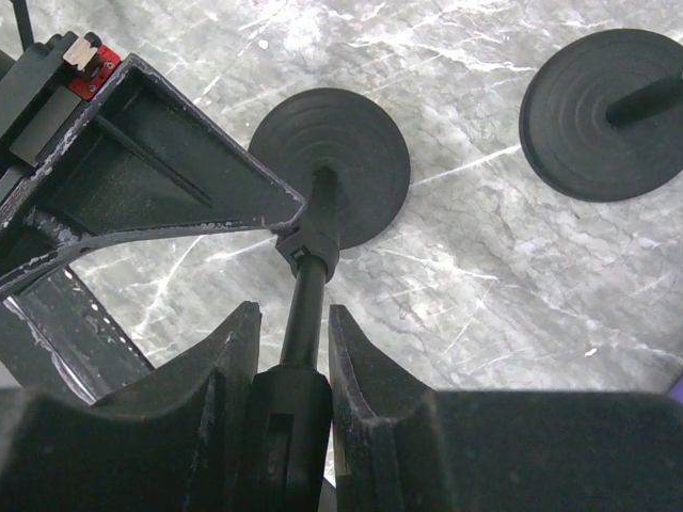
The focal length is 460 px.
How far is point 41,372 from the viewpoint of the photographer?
408mm

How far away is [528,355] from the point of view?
1.138ft

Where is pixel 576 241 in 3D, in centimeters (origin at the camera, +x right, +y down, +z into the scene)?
(16.3, -1.0, 33.3)

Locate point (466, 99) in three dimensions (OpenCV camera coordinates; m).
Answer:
(0.088, -0.110, 0.332)

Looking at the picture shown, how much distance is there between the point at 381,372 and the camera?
0.089 metres

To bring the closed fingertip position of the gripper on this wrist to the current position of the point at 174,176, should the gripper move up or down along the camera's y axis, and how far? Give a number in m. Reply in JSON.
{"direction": "up", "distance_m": 0.047}

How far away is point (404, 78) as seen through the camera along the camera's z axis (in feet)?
1.103

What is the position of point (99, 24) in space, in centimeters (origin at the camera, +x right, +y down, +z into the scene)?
(-19.9, -19.1, 36.5)

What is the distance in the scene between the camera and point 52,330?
40.3cm

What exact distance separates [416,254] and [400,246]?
0.043 ft

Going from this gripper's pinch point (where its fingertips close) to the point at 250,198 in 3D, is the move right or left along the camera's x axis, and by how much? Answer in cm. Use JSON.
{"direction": "left", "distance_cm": 2.0}

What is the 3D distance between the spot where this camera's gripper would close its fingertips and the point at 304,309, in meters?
0.017

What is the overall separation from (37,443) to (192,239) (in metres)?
0.357

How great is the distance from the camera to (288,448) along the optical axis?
4.19 inches

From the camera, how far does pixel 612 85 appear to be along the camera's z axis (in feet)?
0.989

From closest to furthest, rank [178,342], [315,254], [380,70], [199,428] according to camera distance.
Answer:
[199,428] < [315,254] < [380,70] < [178,342]

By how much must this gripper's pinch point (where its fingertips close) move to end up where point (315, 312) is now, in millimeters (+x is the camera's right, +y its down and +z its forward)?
(6, 2, 18)

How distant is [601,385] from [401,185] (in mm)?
203

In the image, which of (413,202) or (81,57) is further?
(413,202)

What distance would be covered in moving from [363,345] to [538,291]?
0.890ft

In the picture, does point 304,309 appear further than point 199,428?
Yes

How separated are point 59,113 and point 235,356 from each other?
0.110 m

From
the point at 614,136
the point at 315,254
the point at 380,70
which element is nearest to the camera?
the point at 315,254

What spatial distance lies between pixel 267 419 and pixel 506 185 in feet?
0.905

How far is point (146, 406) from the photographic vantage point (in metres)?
0.065

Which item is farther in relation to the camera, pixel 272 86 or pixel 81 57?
pixel 272 86

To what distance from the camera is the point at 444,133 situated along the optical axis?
337mm
